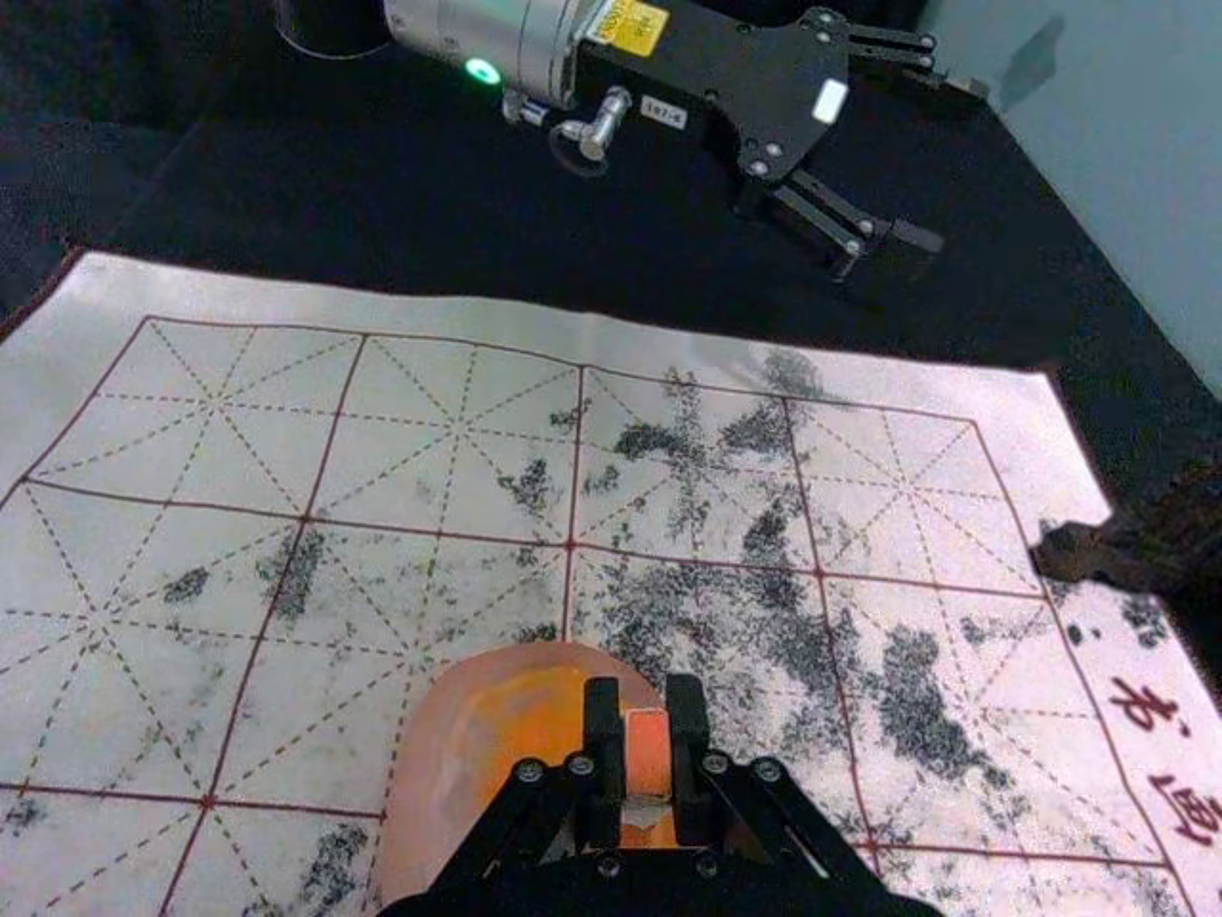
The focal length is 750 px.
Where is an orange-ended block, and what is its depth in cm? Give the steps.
Location: (646, 726)
Edge pixels: (645, 708), (649, 794)
Span in pixels = sqrt((649 - 645)^2 + (794 - 708)^2) = 86 px
Actual span ≈ 1.6 cm
Distance = focal length * actual span / span in pixels = 750 * 1.6 / 86 = 14.0 cm
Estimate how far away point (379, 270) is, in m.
0.375
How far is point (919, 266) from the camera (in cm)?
26.1
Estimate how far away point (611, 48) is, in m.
0.268
